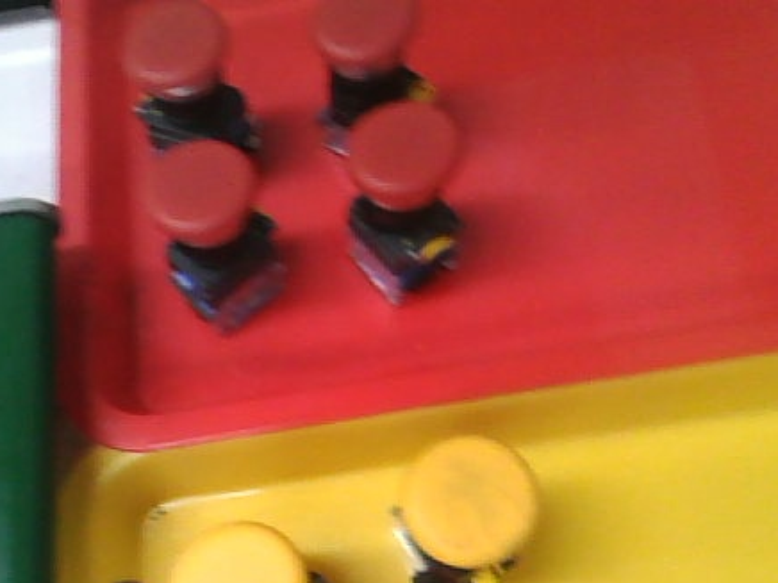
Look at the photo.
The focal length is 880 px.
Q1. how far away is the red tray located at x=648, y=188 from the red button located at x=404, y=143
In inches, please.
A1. 5.1in

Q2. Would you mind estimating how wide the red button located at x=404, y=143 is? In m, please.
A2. 0.034m

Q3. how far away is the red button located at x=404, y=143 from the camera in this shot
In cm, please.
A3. 28.6cm

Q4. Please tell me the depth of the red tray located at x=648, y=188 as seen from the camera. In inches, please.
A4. 14.0in

